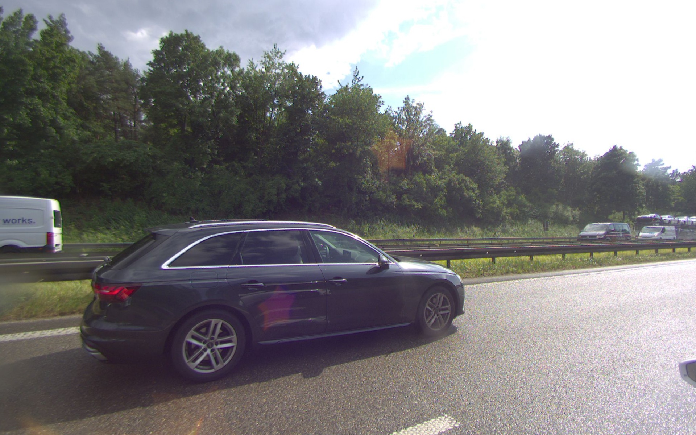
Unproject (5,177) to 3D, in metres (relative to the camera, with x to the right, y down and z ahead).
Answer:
(-24.97, -2.97, 25.83)

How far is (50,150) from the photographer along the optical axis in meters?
27.0

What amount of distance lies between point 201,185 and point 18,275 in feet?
108

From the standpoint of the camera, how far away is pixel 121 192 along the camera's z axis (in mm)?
31496

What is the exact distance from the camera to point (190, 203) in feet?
104

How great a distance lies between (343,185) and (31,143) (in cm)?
2664

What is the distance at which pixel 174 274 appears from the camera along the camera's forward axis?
3208mm

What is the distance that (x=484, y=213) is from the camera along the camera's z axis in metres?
50.5

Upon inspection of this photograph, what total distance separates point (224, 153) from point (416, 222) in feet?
78.6

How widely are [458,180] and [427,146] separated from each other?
6.63 meters

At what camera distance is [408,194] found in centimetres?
4381

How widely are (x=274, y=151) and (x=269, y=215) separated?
28.8 ft

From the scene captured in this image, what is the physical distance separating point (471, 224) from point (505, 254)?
1417 inches

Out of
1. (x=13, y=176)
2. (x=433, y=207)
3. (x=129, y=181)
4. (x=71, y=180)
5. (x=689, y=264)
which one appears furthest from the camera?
(x=433, y=207)

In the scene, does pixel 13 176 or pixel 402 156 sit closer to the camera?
pixel 13 176

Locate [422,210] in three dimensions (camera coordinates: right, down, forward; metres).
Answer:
(9.14, -1.20, 45.67)

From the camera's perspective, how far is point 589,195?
220 feet

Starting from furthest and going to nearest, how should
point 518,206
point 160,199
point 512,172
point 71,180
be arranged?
point 512,172
point 518,206
point 160,199
point 71,180

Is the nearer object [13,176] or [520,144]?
[13,176]

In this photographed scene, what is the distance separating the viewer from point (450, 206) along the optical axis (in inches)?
1891

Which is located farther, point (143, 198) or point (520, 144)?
point (520, 144)

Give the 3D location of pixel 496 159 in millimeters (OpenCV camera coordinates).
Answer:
(22500, -8970, 55173)

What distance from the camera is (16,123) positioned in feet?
88.7
